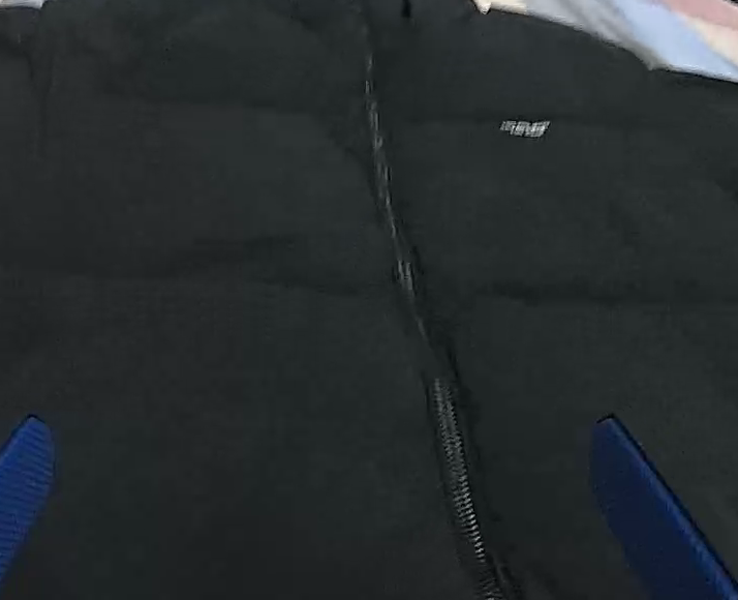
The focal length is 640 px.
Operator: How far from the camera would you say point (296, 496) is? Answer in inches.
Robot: 7.4 inches
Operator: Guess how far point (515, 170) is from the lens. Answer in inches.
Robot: 13.5 inches
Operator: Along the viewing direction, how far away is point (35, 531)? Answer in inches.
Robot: 6.3 inches
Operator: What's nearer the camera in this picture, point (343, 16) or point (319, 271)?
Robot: Point (319, 271)
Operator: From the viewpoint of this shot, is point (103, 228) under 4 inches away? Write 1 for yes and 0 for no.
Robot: 0
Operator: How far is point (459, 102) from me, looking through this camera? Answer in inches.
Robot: 15.1 inches
